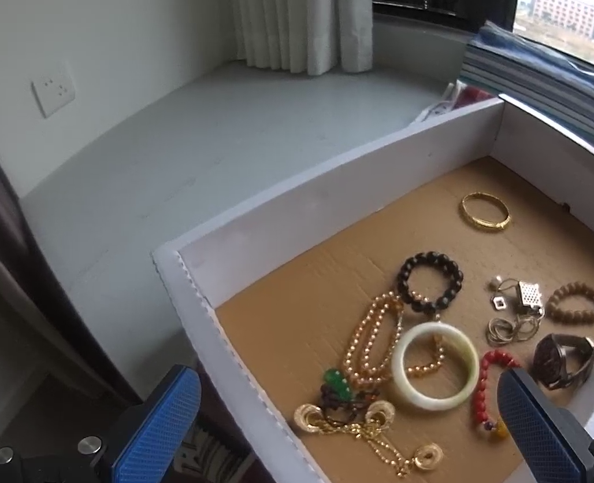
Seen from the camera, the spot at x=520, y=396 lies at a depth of 8.1 cm.
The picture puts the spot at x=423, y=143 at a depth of 38.2 cm.
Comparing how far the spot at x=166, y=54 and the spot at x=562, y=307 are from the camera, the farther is the spot at x=166, y=54.
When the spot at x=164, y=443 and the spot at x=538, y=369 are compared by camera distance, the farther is the spot at x=538, y=369.
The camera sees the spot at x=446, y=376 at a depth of 27.5 cm.
